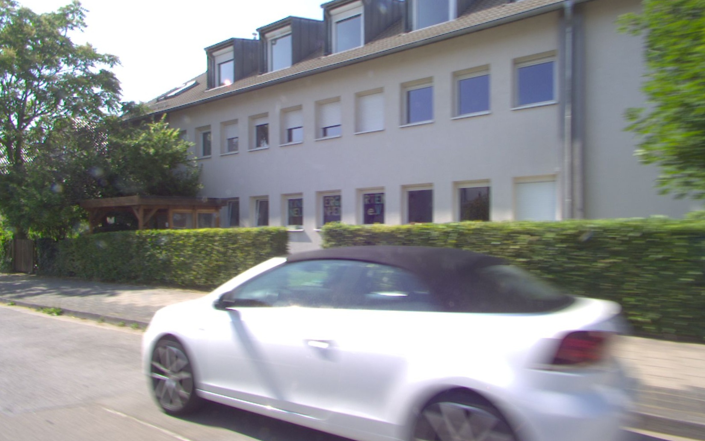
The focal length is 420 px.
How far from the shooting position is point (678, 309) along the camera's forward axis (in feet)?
16.9

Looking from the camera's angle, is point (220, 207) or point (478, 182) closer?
point (478, 182)

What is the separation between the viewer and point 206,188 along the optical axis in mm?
17814

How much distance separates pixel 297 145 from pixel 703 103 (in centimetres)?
1184

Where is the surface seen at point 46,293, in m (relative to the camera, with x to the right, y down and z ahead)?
(-7.89, 1.81, 10.85)

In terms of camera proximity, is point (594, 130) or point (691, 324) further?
point (594, 130)

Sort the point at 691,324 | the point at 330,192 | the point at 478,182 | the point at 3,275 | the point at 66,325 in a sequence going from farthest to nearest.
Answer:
the point at 3,275
the point at 330,192
the point at 478,182
the point at 66,325
the point at 691,324

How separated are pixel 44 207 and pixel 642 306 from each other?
16.2 meters

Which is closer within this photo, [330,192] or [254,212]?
[330,192]

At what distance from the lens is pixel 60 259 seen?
14.7 metres

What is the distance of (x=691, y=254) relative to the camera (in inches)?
198

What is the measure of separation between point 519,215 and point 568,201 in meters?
1.36

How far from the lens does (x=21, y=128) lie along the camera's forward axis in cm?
1788

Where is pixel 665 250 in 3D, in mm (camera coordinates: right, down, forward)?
(3946, 362, 5244)

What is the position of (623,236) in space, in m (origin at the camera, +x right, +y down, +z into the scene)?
(3.52, 0.20, 5.42)

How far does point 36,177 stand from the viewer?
522 inches

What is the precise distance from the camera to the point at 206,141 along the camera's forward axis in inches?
742

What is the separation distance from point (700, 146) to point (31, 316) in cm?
1176

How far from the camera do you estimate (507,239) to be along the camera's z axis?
6.32 metres

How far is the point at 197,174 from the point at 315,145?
241 inches

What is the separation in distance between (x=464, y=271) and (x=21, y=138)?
754 inches

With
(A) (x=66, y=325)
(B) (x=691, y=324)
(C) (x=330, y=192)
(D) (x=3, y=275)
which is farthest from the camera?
(D) (x=3, y=275)

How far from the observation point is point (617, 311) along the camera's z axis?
18.2ft
